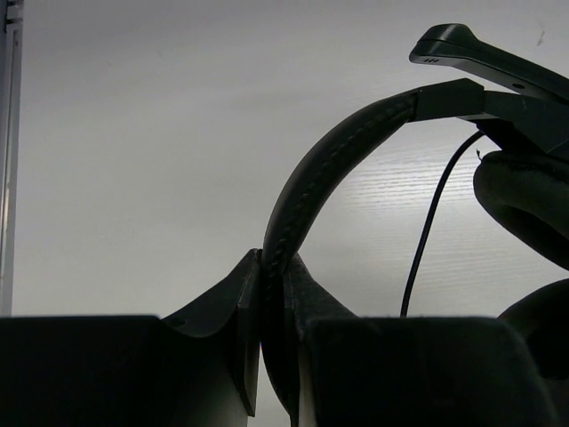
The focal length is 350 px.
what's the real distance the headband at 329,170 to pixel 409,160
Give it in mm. 299
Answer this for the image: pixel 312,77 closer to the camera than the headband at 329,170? no
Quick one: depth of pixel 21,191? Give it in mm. 446
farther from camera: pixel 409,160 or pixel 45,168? pixel 45,168
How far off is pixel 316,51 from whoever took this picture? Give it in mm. 418
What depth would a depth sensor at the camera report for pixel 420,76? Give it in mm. 396
